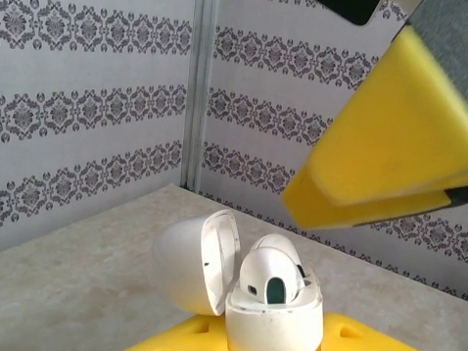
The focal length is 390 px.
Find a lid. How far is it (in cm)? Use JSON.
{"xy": [197, 249], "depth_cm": 7.8}
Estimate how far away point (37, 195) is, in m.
0.64
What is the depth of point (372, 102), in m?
0.08
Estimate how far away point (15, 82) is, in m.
0.56
